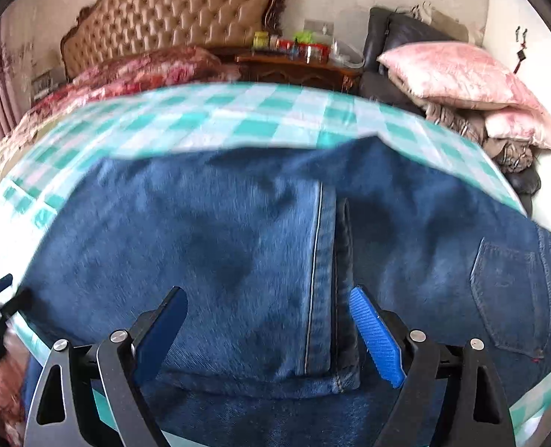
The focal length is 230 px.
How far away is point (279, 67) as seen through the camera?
90.0 centimetres

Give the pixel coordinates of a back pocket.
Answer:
[511, 298]

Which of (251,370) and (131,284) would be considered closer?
(251,370)

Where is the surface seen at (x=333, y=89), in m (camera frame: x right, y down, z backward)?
(0.281, -0.638, -0.937)

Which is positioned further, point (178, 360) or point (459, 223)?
point (459, 223)

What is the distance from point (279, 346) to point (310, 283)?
0.043 metres

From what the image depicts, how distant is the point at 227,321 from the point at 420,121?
1.793ft

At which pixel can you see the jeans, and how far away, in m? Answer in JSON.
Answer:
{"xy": [253, 242], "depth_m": 0.160}

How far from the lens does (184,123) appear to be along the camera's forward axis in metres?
0.324

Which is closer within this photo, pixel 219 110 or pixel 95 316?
pixel 95 316

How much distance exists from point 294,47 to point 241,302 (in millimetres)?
1293

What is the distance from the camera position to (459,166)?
0.960 ft

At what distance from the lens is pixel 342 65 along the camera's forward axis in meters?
0.914

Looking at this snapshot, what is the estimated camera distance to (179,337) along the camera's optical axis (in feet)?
0.376

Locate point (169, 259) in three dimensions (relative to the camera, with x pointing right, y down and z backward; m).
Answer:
(-0.074, 0.025, -0.148)

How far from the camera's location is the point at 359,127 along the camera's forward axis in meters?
0.332

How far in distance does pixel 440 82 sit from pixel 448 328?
27.80 inches

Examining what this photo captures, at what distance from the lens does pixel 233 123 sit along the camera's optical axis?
0.319 m

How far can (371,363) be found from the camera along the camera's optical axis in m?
0.111
